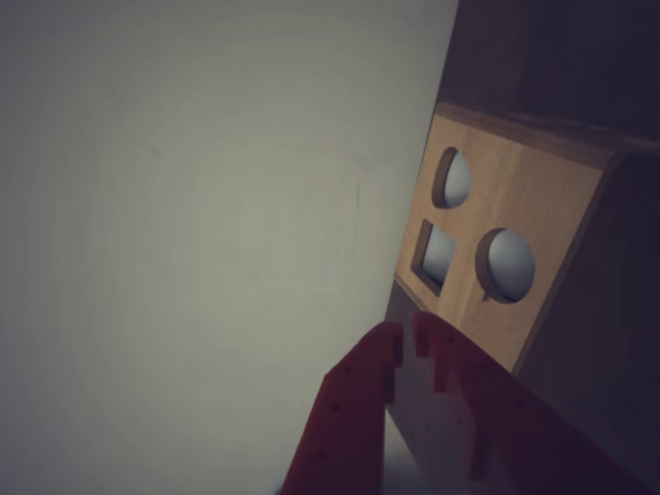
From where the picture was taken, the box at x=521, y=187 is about 28.4 centimeters away.
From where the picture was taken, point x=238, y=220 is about 33.9 centimeters away.
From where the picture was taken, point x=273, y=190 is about 33.3 centimeters away.
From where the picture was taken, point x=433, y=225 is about 30.3 centimeters away.
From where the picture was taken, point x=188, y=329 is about 35.3 centimeters away.
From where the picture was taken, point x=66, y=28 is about 34.5 centimeters away.
